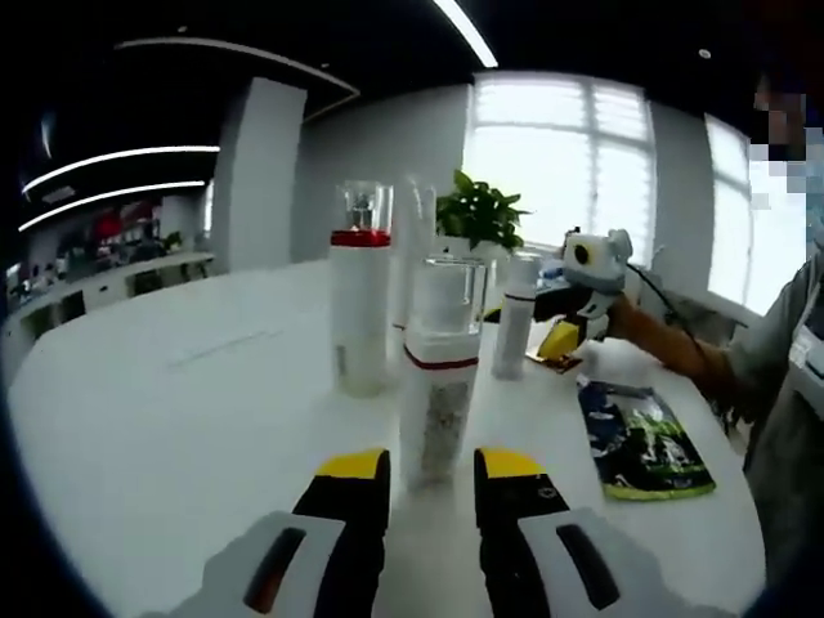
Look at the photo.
Input: Suppose scene points in front of the lens get negative z values. Which object's z is the minimum of the two, the white bottle at pixel (358, 251) or the potted plant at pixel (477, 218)?
a. the white bottle
b. the potted plant
Output: b
Input: Which of the small bottle at pixel (442, 348) or the potted plant survives longer if the picture is cropped upward from its bottom?
a. the potted plant
b. the small bottle
Output: a
